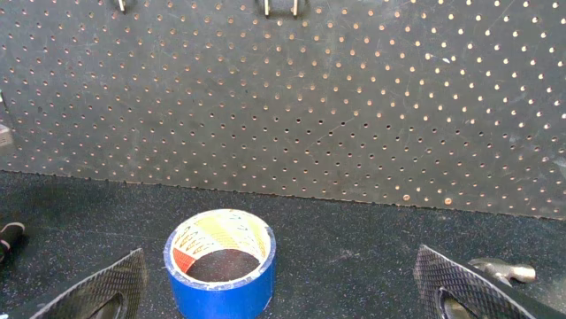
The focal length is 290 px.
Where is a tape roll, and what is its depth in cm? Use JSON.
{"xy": [218, 230], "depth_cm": 27.6}
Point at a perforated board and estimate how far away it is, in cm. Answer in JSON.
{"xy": [368, 101], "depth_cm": 31.5}
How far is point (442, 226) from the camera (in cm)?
33.7
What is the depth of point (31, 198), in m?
0.360
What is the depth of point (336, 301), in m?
0.254
